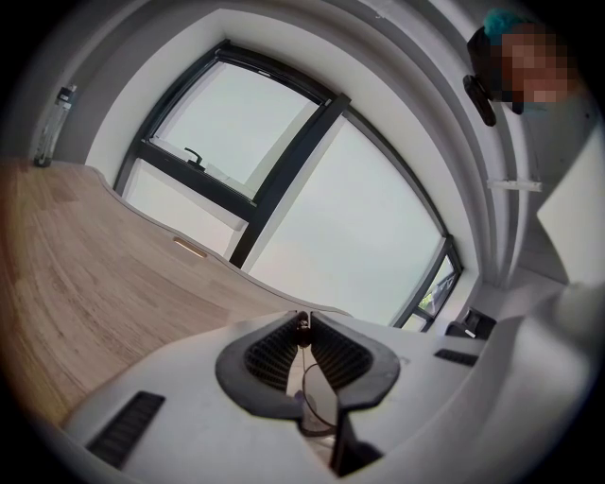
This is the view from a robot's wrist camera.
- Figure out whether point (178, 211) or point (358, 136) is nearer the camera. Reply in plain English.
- In the comparison between point (358, 136) and point (178, 211), the closer to the camera is point (178, 211).
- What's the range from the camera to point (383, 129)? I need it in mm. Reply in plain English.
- The estimated depth of point (383, 129) from the camera is 723 millimetres.
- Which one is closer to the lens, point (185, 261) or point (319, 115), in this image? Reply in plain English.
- Of point (185, 261) and point (319, 115), the shallower in depth is point (185, 261).
